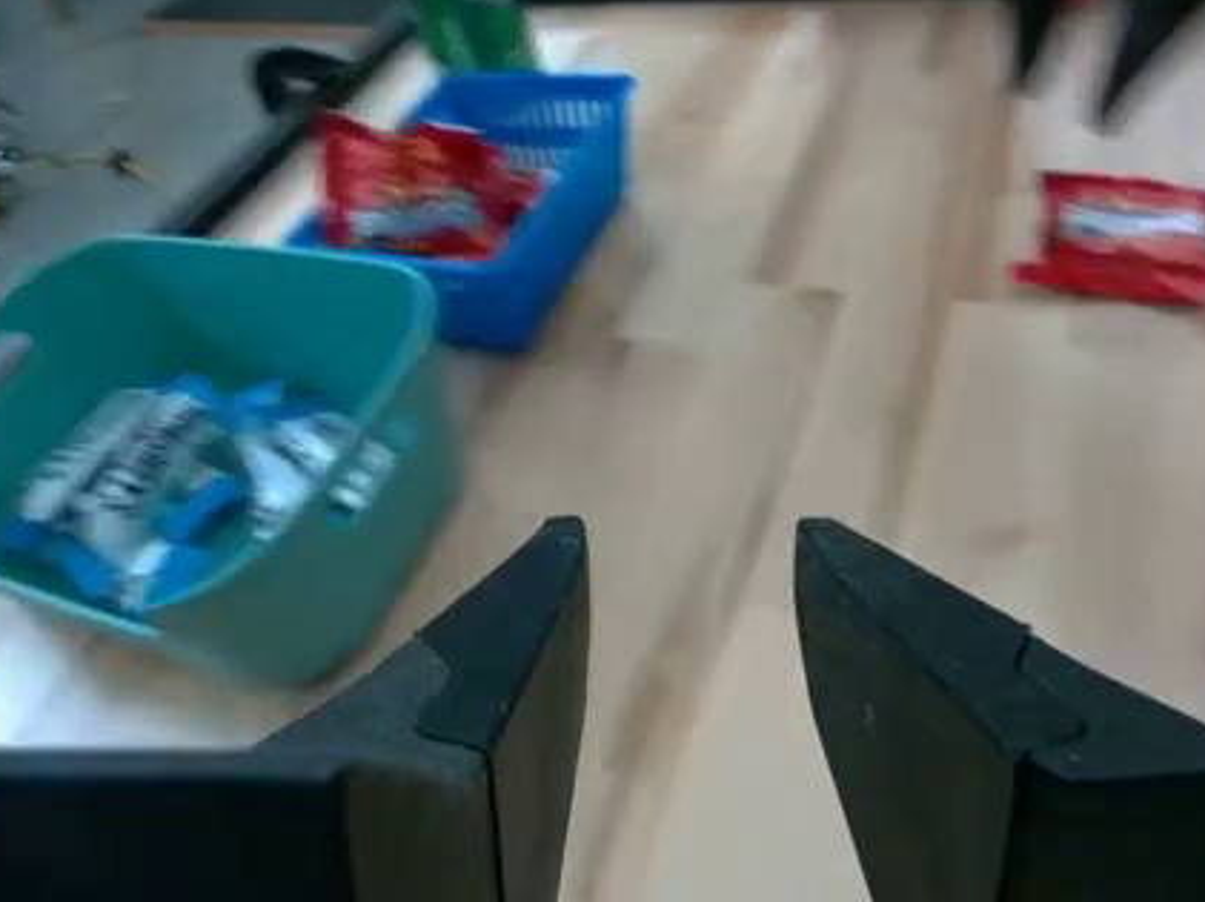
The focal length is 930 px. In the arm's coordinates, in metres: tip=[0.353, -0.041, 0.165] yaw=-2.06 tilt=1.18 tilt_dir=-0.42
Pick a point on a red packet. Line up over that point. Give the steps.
Red packet: pixel (1137, 247)
Spot straight below the gripper: below the image
Offset right in the image ≈ 0.173 m
Offset up in the image ≈ 0.235 m
Image right, in the arm's axes = (cos(yaw), sin(yaw)) = (cos(-2.06), sin(-2.06)) = (-0.470, -0.883)
Image up, in the arm's axes = (-sin(yaw), cos(yaw)) = (0.883, -0.470)
Move = offset right × image right + offset up × image up = 0.173 × (-0.470, -0.883) + 0.235 × (0.883, -0.470) = (0.126, -0.263) m
Target = tip + move = (0.353, -0.041) + (0.126, -0.263) = (0.479, -0.304) m
Length of the move = √(0.126² + (-0.263)²) = 0.292 m
Lined up already (within 0.02 m)? 0.292 ≥ 0.02, so no
